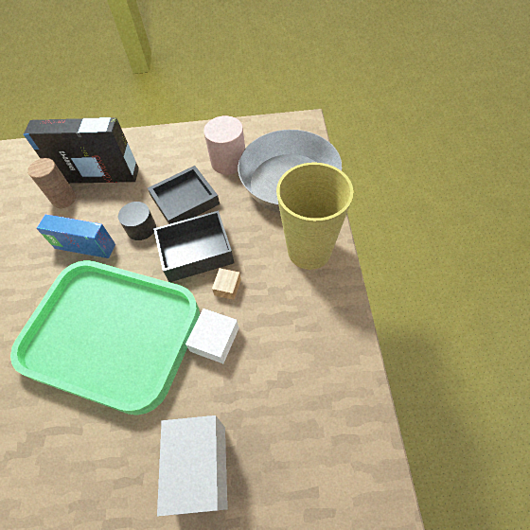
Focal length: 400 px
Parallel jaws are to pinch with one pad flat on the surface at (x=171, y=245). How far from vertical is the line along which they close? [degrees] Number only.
0
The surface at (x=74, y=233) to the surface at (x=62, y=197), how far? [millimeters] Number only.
97
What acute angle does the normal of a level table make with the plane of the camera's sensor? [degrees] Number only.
59
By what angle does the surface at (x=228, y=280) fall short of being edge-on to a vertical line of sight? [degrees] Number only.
90
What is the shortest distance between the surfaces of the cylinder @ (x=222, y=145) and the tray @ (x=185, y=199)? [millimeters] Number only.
24
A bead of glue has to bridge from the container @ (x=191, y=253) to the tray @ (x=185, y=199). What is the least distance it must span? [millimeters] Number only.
15
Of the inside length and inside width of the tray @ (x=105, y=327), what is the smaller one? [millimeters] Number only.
129
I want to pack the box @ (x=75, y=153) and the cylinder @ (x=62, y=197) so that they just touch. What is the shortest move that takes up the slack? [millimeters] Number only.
12
